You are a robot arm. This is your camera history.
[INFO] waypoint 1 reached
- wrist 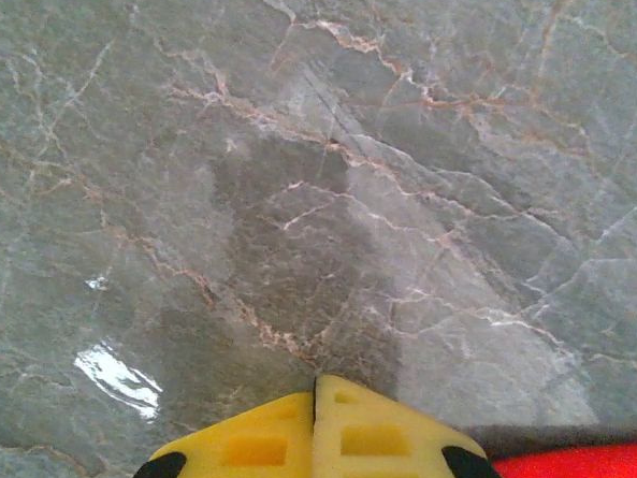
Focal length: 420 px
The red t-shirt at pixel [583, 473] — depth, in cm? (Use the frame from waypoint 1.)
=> 9.7 centimeters.
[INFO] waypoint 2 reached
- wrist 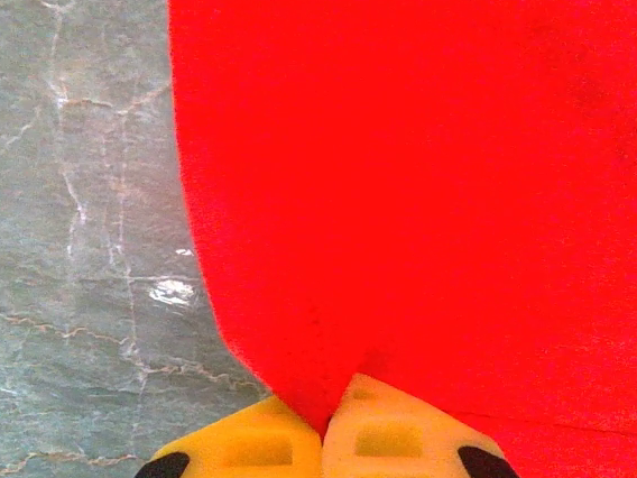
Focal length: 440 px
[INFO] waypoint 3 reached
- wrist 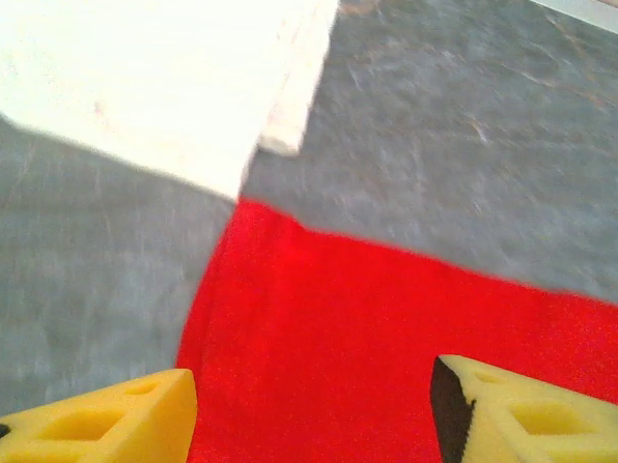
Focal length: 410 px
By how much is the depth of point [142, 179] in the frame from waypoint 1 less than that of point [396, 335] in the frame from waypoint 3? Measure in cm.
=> 14.6 centimeters.
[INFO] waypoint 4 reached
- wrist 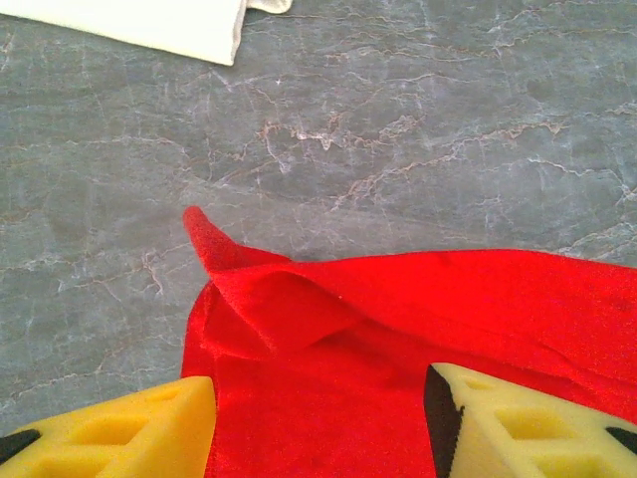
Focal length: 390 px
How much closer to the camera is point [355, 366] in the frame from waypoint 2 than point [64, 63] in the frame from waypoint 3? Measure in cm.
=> 12.3 centimeters.
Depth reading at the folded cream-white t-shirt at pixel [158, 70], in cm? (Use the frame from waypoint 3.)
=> 21.7 centimeters.
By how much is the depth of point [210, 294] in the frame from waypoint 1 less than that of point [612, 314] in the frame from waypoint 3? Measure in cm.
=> 16.2 centimeters.
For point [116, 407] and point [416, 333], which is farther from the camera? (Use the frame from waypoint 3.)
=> Point [416, 333].
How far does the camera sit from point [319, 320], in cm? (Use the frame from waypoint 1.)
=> 9.3 centimeters.
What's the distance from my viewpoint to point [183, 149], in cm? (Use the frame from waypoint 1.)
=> 8.6 centimeters.
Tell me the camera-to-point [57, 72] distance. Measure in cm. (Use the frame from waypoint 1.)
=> 8.2 centimeters.
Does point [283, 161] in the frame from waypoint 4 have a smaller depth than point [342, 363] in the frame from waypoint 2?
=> No.
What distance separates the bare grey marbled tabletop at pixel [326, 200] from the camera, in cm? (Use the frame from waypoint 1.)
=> 9.0 centimeters.
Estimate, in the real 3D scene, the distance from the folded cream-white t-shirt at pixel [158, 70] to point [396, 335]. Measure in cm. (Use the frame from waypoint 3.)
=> 19.7 centimeters.
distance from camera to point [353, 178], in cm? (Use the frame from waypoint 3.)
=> 23.9 centimeters.
